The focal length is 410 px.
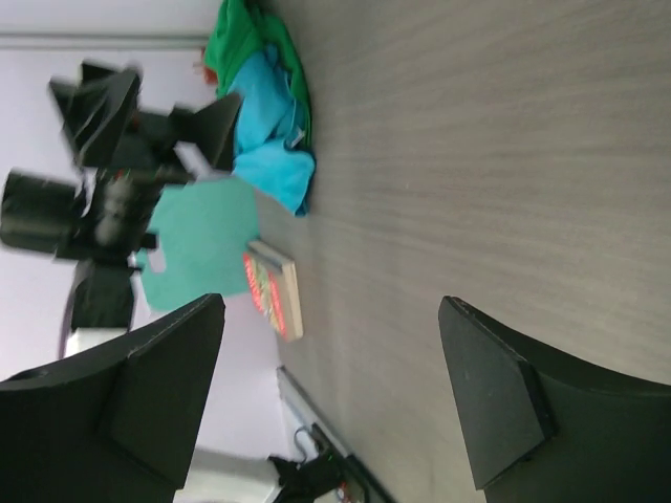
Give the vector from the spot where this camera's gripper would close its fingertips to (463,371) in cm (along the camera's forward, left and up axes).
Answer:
(-2.9, -4.0, -1.8)

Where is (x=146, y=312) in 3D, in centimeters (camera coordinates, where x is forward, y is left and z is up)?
(82.6, 38.6, -12.5)

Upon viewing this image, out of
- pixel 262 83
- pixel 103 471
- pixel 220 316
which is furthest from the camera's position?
pixel 262 83

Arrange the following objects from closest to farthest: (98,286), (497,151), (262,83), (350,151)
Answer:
(497,151) < (98,286) < (350,151) < (262,83)

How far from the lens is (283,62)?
0.553 metres

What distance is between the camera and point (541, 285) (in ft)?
0.937

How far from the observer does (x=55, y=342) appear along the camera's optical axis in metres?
0.758

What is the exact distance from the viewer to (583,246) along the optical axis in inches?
9.95

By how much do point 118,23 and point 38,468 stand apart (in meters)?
0.789

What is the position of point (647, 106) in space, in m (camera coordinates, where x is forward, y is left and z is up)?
(0.207, -0.158, 0.074)

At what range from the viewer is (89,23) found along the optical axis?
647mm

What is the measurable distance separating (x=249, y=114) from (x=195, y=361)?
505 millimetres

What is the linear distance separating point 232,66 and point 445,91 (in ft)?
1.078

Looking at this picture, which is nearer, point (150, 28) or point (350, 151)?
point (350, 151)

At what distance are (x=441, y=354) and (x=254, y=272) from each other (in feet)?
1.681

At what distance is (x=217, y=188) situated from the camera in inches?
32.90

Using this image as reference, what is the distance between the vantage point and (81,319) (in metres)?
0.392

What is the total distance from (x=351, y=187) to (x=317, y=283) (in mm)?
211

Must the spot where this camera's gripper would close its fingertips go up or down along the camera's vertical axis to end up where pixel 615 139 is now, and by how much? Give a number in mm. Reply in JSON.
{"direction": "up", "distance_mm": 79}

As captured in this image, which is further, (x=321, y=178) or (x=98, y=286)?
(x=321, y=178)

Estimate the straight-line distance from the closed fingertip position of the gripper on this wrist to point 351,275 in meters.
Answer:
0.388

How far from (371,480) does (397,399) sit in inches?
8.19

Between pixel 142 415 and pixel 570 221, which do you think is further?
pixel 570 221

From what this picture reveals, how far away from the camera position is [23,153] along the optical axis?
68.1cm

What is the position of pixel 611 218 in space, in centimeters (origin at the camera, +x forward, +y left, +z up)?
(23.4, -15.8, 1.9)

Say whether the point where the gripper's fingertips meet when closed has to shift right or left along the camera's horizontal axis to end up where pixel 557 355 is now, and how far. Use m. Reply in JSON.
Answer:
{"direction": "right", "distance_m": 0.051}

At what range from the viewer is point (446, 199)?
35.2 cm
